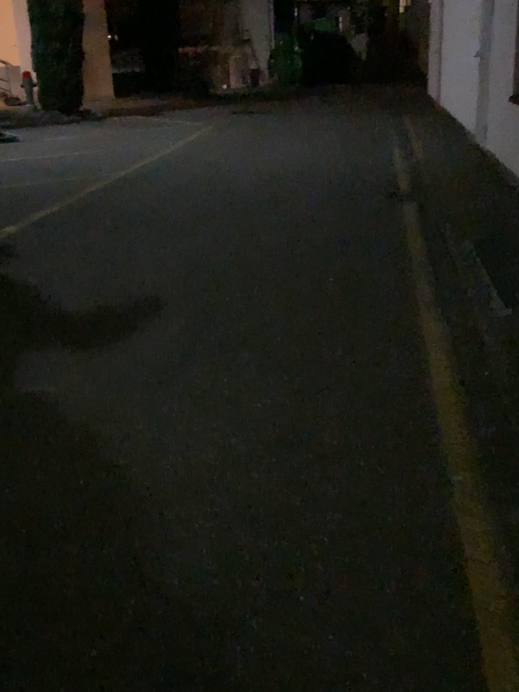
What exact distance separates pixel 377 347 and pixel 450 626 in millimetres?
1929

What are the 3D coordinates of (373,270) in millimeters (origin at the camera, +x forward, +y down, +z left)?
(4850, -463, -700)

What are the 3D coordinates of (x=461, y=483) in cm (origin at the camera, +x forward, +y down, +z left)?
(258, 45, -67)

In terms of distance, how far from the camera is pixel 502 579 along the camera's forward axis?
210 cm

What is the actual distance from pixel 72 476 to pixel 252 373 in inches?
41.8

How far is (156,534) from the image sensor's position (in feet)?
7.66

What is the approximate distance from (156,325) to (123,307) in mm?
376

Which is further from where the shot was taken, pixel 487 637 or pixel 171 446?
pixel 171 446

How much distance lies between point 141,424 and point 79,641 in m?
1.19

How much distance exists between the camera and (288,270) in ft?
16.1

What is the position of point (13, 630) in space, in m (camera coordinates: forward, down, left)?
(1.95, 0.72, 0.63)

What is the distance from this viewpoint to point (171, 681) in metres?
1.78

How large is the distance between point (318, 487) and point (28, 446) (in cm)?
111

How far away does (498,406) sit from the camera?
3068 millimetres

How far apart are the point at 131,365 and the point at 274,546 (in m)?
1.54

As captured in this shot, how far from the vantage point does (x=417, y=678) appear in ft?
5.82

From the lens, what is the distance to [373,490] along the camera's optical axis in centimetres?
255

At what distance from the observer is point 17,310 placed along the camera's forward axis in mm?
4385

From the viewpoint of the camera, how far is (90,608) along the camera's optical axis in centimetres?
202
